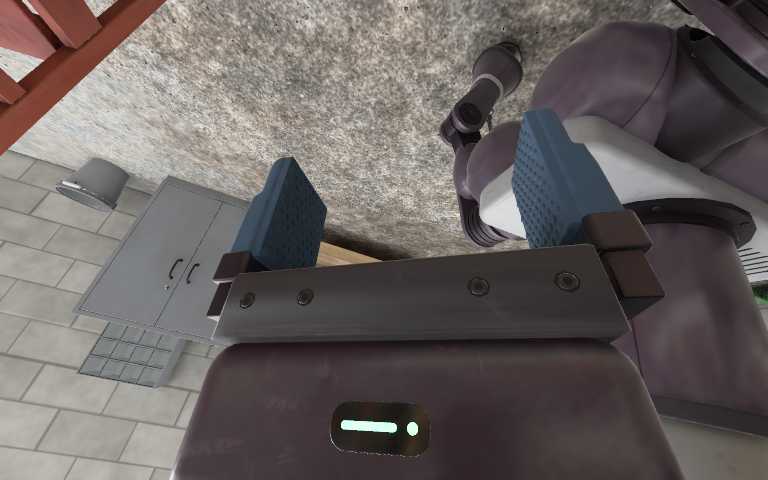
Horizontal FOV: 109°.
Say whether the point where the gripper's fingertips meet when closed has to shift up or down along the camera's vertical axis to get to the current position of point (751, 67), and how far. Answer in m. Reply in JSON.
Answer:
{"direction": "up", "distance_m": 0.117}

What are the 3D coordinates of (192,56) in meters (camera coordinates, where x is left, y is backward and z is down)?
(0.670, -0.955, -0.642)

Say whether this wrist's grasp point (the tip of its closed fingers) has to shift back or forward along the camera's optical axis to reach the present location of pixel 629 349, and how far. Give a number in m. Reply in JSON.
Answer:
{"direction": "forward", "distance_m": 0.152}

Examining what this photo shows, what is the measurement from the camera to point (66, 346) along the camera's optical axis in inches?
65.33

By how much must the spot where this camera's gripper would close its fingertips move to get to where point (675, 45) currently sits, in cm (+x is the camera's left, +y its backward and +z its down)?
(-26.7, -13.2, -15.2)

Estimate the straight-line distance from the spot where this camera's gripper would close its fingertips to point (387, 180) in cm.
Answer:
124.4

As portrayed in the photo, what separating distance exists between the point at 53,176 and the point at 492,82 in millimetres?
2930

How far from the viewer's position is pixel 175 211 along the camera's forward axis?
5.561ft

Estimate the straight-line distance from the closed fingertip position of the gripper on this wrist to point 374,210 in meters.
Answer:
1.50

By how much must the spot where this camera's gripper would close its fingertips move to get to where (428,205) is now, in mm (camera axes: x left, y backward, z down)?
(-228, -1334, -152)

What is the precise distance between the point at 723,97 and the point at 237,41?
111.6cm

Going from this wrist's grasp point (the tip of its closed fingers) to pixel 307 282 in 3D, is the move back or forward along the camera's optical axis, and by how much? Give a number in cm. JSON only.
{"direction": "back", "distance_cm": 5.3}

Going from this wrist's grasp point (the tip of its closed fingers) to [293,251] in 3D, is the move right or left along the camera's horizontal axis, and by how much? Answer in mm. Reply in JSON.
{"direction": "left", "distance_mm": 48}

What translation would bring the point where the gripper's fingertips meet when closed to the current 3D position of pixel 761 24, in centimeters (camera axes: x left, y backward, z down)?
(-29.6, -9.4, -14.2)

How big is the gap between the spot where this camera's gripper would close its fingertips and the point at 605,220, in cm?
7.9

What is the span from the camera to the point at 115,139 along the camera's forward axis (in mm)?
1528

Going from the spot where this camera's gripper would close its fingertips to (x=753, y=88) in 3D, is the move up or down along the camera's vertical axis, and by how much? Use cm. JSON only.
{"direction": "up", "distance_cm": 10.0}

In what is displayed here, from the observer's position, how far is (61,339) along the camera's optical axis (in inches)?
65.50

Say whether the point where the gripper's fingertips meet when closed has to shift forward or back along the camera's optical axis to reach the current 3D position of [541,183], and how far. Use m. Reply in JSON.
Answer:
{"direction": "back", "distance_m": 0.039}

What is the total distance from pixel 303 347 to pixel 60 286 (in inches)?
105.16
